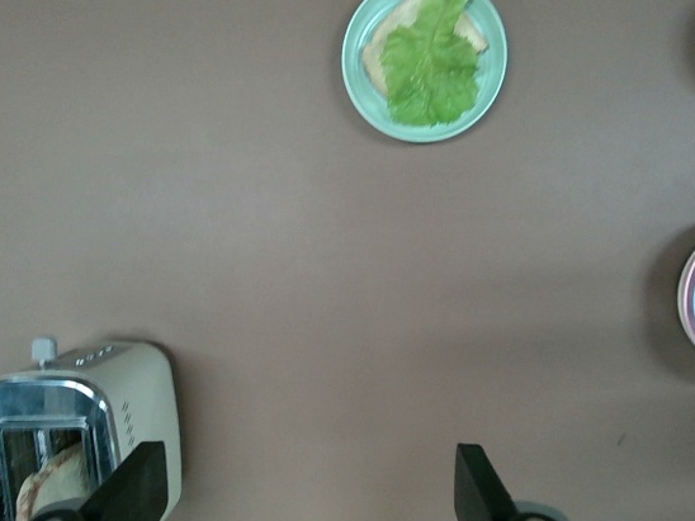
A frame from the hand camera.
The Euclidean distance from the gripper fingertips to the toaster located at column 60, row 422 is 449mm.
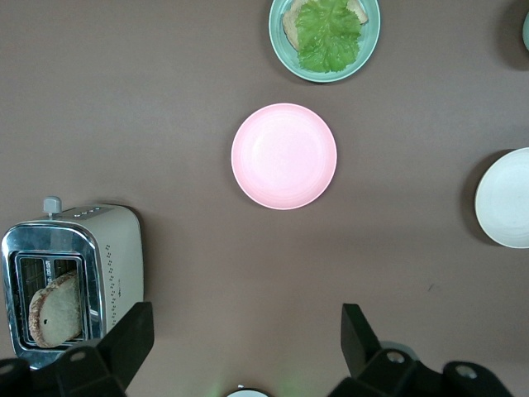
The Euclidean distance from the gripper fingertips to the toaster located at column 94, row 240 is 408mm.
